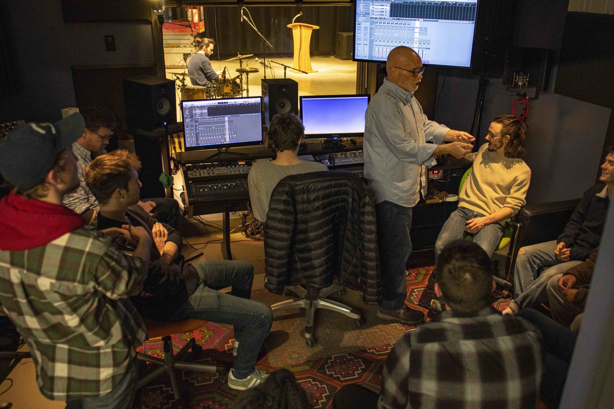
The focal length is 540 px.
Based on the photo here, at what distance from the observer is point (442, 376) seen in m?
1.38

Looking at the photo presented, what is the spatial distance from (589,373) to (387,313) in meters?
2.52

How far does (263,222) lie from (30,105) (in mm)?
2485

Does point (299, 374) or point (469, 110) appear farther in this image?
point (469, 110)

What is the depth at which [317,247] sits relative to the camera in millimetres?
2722

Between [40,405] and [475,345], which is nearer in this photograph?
[475,345]

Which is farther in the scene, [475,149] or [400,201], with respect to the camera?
[475,149]

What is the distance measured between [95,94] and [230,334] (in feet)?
7.92

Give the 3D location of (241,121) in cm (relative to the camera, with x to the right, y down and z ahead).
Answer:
(-48, -62, 400)

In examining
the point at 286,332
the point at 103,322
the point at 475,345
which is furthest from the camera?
the point at 286,332

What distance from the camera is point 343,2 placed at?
4.68 metres

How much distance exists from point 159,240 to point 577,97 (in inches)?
113

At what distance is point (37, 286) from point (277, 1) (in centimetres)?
358

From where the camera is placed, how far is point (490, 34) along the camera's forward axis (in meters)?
4.28

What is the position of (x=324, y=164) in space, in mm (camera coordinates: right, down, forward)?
(124, -274, 3668)

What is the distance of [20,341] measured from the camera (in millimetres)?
3058

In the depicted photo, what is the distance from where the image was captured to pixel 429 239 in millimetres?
3963

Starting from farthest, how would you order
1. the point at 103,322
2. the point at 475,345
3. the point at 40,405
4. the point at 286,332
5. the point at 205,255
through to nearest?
the point at 205,255 > the point at 286,332 > the point at 40,405 > the point at 103,322 > the point at 475,345

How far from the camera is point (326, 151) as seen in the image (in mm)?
4079

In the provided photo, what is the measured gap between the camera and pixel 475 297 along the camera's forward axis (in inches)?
58.0

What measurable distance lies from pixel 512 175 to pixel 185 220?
2642mm

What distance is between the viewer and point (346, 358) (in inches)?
116

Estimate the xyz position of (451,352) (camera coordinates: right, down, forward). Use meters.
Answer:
(0.38, 0.39, 1.40)
